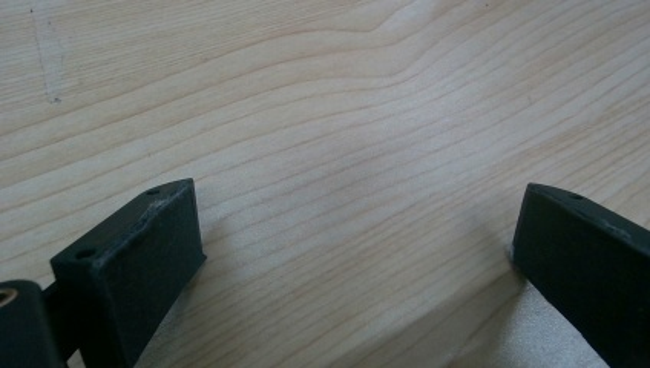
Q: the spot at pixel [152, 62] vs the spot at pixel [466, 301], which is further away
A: spot at pixel [152, 62]
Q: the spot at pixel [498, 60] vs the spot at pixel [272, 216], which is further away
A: spot at pixel [498, 60]
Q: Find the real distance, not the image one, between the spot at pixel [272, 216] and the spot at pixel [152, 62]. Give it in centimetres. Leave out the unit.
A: 8.0
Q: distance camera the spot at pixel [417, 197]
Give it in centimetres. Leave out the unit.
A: 10.6
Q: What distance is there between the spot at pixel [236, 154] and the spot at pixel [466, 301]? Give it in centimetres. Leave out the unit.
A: 8.4
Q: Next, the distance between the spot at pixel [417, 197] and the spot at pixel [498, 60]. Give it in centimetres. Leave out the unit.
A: 7.0
